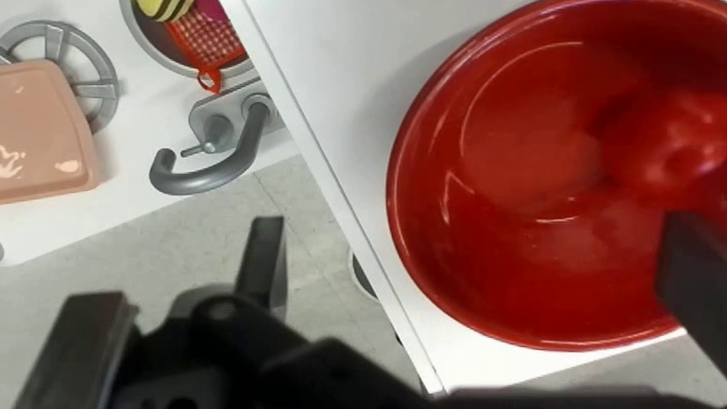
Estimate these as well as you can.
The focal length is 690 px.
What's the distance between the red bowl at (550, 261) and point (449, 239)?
5.1 cm.
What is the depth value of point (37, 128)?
70.3 cm.
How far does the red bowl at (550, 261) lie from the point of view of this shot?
31.4 cm.
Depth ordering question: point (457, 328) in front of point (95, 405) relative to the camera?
No.
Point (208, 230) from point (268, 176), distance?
17.6 cm.
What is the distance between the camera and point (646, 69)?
28.4 cm.
